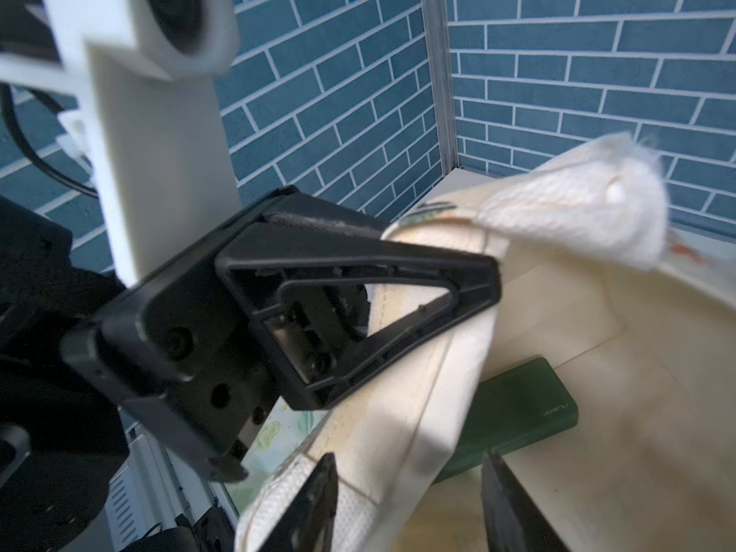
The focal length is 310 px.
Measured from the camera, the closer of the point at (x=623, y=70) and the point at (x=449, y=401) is the point at (x=449, y=401).
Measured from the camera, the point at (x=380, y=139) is 644 millimeters away.
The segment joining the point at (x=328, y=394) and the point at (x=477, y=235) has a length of 77 millimeters.
